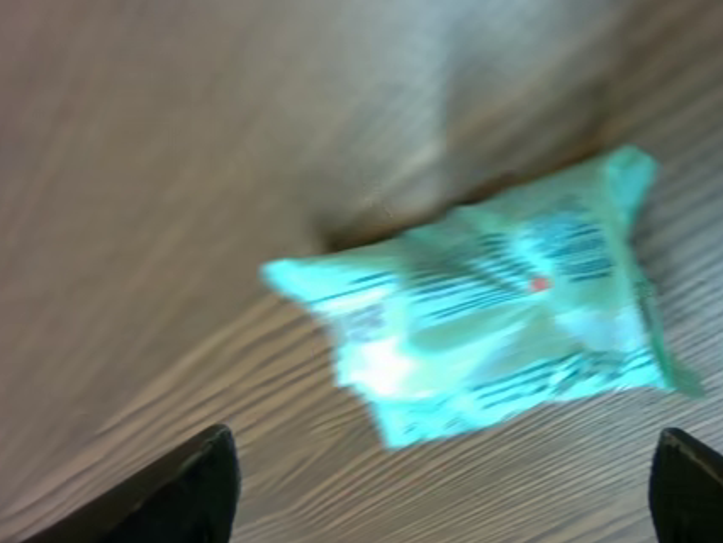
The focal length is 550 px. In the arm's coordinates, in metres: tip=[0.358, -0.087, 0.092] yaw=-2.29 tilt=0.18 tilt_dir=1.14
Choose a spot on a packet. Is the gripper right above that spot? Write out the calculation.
Packet: at (486, 314)
Where the gripper would land: (488, 249)
Error right in the image ≈ 0.001 m
Error up in the image ≈ -0.019 m
Image right, in the arm's axes = (cos(yaw), sin(yaw)) = (cos(-2.29), sin(-2.29)) = (-0.659, -0.752)
Image up, in the arm's axes = (-sin(yaw), cos(yaw)) = (0.752, -0.659)
Move = error right × image right + error up × image up = 0.001 × (-0.659, -0.752) + (-0.019) × (0.752, -0.659) = (-0.015, 0.012) m
New position = tip + move = (0.358, -0.087) + (-0.015, 0.012) = (0.343, -0.075) m
Distance to move = √((-0.015)² + 0.012²) = 0.019 m
Lined up (within 0.02 m)? 0.019 < 0.02, so yes
